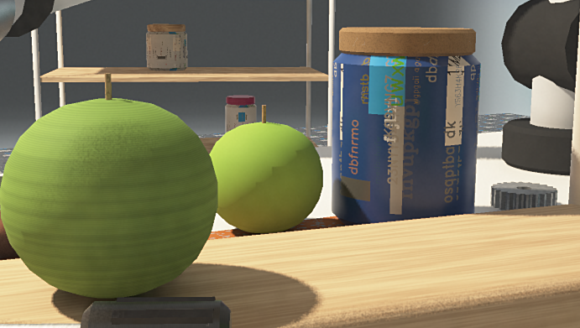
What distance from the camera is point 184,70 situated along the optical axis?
1709 millimetres

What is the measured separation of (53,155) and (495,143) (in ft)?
1.970

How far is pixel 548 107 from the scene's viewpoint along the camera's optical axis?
2.217 feet

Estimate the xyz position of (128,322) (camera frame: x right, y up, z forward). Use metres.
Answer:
(-0.049, -0.048, 0.253)

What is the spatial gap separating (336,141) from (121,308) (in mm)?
253

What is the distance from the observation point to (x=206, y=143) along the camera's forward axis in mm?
1787

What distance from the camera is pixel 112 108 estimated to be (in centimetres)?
30.8

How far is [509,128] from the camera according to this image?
2.265ft

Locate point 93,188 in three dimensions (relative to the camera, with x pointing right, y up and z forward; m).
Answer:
(-0.068, -0.008, 0.288)

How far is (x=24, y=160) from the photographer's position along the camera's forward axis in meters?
0.299

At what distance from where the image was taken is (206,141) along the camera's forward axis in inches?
71.27

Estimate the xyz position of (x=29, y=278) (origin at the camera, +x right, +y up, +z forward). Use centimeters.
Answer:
(-10.9, -4.8, 35.0)

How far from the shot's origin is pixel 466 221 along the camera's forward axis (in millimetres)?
447

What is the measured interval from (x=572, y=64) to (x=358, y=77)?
251 millimetres

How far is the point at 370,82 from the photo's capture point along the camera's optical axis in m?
0.460
